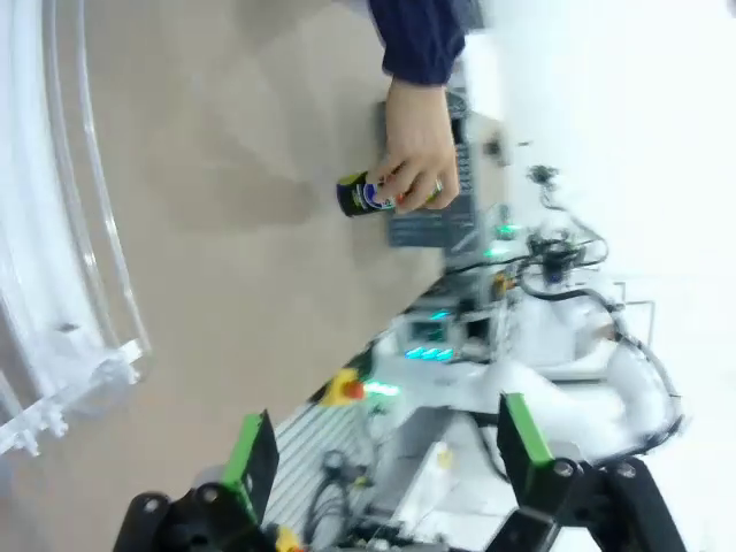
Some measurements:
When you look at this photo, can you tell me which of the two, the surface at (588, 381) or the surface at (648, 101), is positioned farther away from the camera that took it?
the surface at (588, 381)
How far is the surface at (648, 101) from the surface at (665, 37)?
0.83 meters
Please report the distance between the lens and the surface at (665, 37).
3.00 meters
